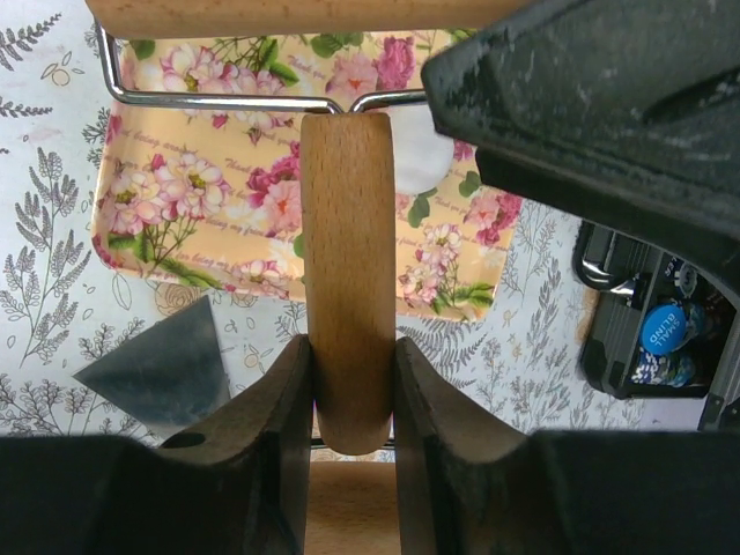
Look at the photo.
depth from camera for point (579, 162)
Tell me briefly.
Depth: 7.9cm.

What depth does the camera see point (371, 204) at? Tell me briefly.
11.6cm.

Which object lies further away from the lens, point (335, 480) or point (419, 254)? Answer in a sentence.
That's point (419, 254).

Is the gap between the camera and point (476, 382) smaller than 21cm?
No.

What's the distance to point (202, 326) from the camera position? Tell me briefly.
Approximately 29.9cm.

